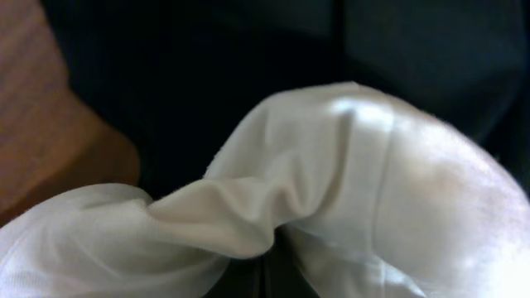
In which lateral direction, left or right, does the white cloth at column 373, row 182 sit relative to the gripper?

right

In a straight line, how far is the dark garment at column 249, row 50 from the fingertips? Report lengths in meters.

about 0.072 m

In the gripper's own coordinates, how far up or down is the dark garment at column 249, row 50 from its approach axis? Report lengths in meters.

0.063 m up

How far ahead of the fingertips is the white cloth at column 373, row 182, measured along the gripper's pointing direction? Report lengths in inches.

about 0.5 in

